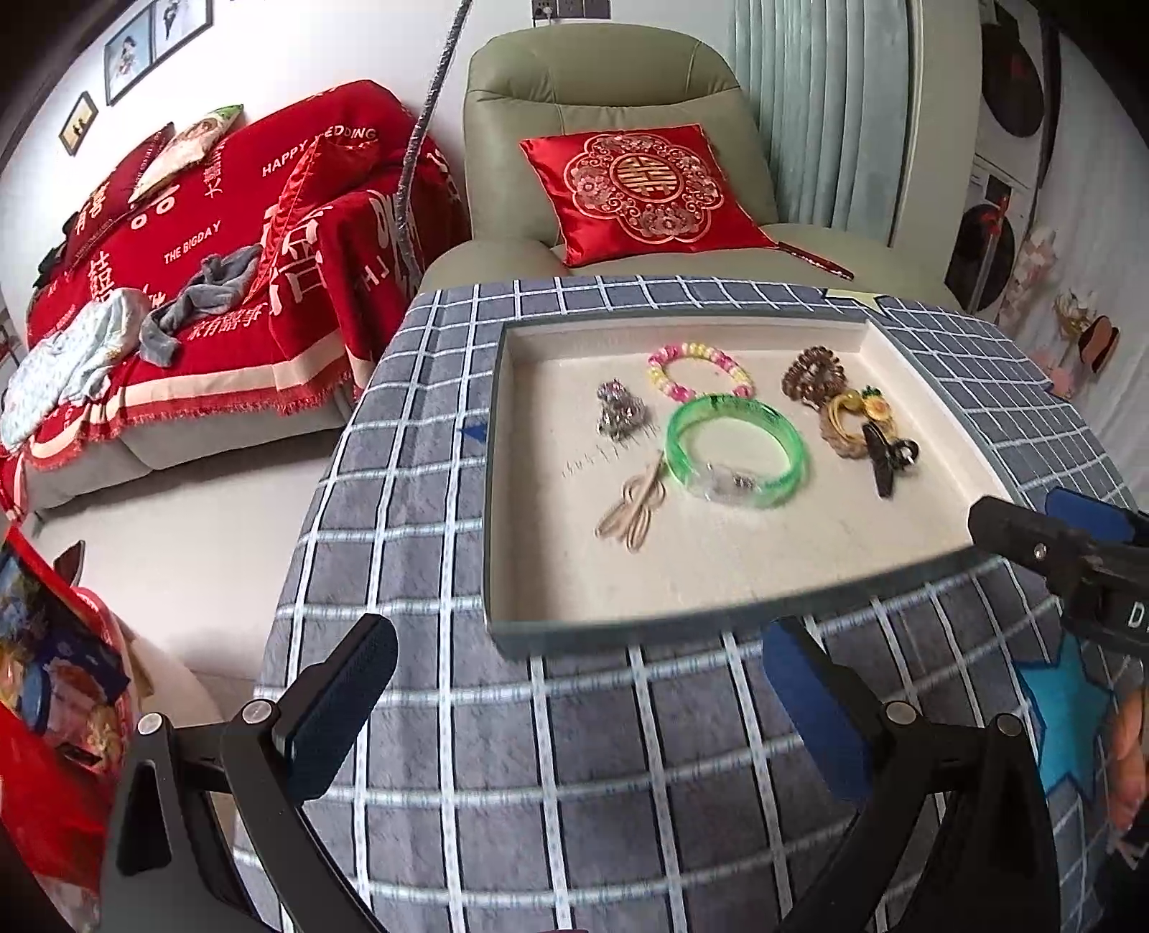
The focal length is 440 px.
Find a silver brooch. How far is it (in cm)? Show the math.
Location: (622, 417)
Edges: (596, 396), (637, 431)
Size in the image = √((637 - 596)² + (431 - 396)²) = 54 px
True size ≈ 3.0 cm
Distance = focal length · true size / size in the image = 440 · 3.0 / 54 = 24.4 cm
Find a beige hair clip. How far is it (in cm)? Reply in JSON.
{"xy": [636, 507], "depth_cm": 20.9}
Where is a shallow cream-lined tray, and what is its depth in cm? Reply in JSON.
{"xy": [719, 568], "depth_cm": 18.7}
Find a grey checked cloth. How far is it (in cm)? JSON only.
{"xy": [575, 790], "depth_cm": 13.3}
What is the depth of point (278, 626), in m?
0.173
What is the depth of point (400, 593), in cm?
19.1
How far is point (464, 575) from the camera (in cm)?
19.7
